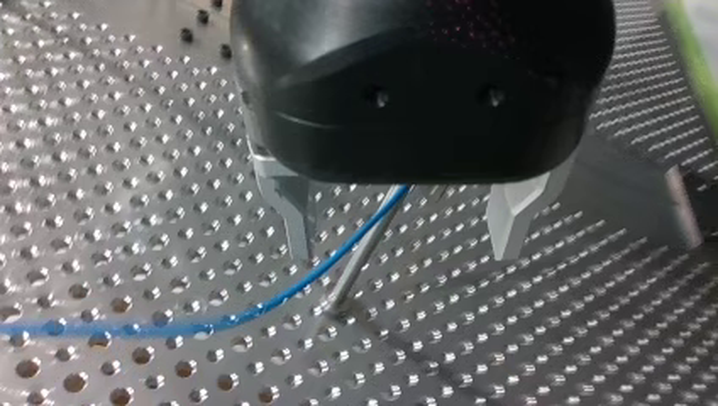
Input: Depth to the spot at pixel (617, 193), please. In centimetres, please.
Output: Around 44.9 cm.
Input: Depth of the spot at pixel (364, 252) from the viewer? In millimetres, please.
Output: Around 250 mm.
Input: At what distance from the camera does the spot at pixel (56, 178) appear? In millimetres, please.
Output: Around 279 mm.
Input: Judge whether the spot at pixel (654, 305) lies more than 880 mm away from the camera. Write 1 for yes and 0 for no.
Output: 0
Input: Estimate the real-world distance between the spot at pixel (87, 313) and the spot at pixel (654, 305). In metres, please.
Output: Around 0.367 m.
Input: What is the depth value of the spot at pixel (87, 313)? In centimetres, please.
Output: Around 24.1 cm.
